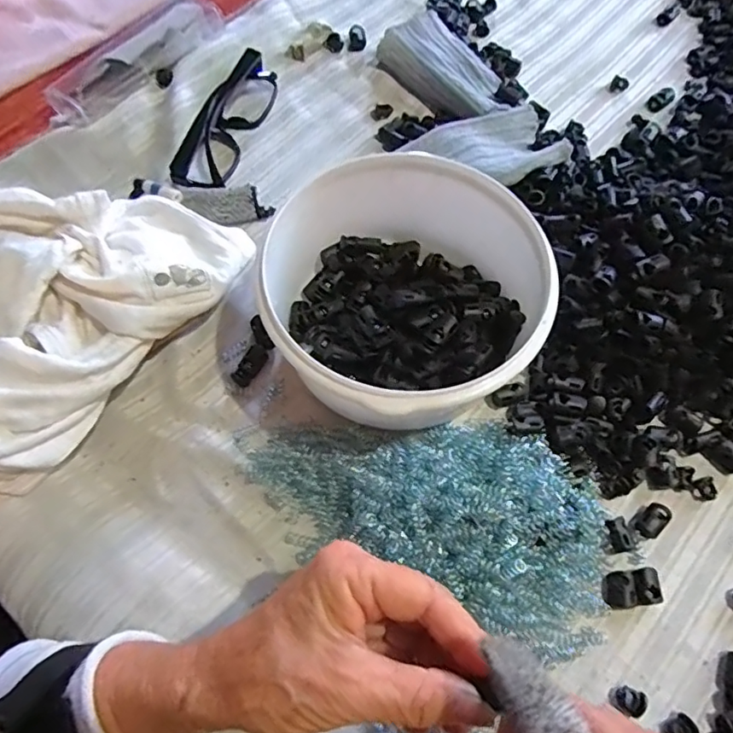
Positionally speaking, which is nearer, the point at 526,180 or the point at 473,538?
the point at 473,538

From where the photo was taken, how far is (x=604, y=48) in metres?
0.508

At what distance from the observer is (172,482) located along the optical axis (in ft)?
1.045

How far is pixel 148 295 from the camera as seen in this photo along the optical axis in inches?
12.65

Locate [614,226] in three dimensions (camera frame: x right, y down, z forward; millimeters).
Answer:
(162, -90, 364)

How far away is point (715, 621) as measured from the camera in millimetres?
291

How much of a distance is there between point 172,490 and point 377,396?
0.466 ft

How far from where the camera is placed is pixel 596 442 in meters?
0.319

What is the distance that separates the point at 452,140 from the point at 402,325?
160 millimetres

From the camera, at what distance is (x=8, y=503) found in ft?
0.991

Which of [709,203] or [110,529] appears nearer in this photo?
[110,529]

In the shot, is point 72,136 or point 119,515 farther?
point 72,136

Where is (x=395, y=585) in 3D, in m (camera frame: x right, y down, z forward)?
(0.011, 0.087, 0.208)

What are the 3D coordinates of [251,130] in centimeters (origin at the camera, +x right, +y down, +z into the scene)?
(-9.4, -18.9, 45.8)

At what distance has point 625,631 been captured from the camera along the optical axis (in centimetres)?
28.7

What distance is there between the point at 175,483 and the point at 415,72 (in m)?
0.379

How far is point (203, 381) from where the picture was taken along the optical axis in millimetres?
350

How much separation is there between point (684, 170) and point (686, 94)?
0.376ft

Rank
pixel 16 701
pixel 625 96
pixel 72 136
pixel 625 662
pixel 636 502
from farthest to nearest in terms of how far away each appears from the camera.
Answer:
pixel 625 96, pixel 72 136, pixel 636 502, pixel 625 662, pixel 16 701

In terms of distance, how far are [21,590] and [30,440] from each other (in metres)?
0.081

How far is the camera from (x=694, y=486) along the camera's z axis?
32.2cm

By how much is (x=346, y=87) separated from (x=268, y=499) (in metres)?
0.357

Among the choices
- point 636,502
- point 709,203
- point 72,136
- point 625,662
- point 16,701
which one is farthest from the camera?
point 72,136
